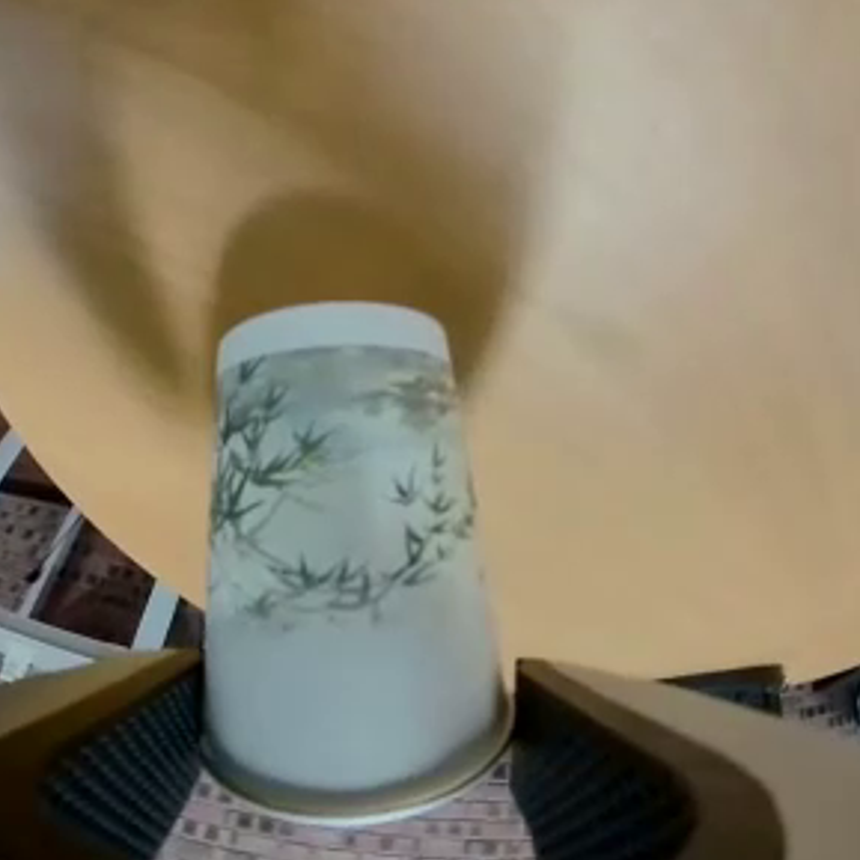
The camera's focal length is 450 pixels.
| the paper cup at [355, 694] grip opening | 5.1 centimeters |
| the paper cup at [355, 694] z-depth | 6.9 centimeters |
